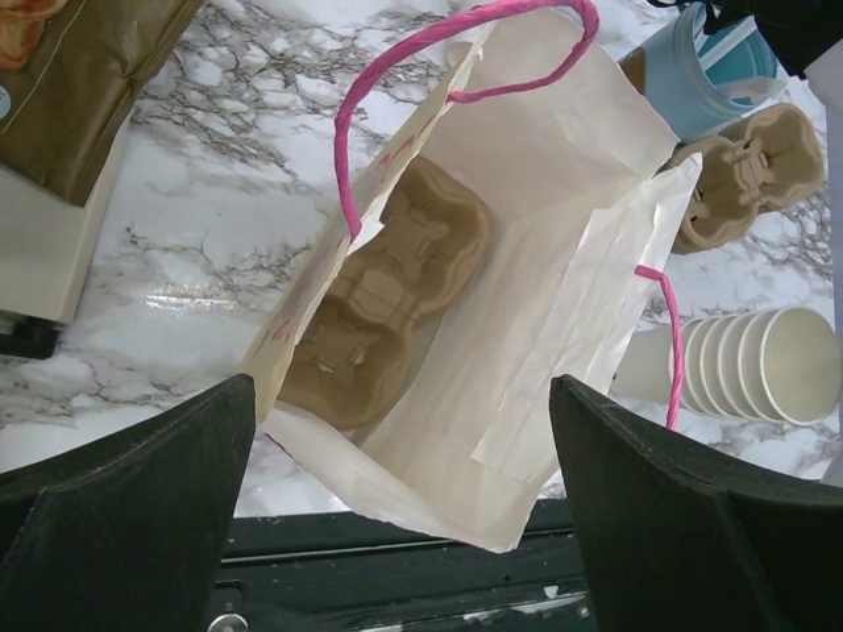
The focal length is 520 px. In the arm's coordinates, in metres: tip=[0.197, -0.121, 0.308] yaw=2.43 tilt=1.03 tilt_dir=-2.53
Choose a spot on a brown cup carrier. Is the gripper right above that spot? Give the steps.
Brown cup carrier: pixel (352, 358)
Spot straight below the gripper: (284, 380)
Gap right in the picture ≈ 0.055 m
Gap up in the picture ≈ 0.018 m
Picture right, in the arm's axes = (cos(yaw), sin(yaw)) = (cos(2.43), sin(2.43)) = (-0.757, 0.653)
Picture up, in the arm's axes = (-sin(yaw), cos(yaw)) = (-0.653, -0.757)
Move = gap right · picture right + gap up · picture up = 0.055 · (-0.757, 0.653) + 0.018 · (-0.653, -0.757) = (-0.053, 0.022) m
Target = tip + move = (0.197, -0.121) + (-0.053, 0.022) = (0.144, -0.099) m
Distance to move = √((-0.053)² + 0.022²) = 0.057 m
Lined up (within 0.02 m)? 0.057 ≥ 0.02, so no
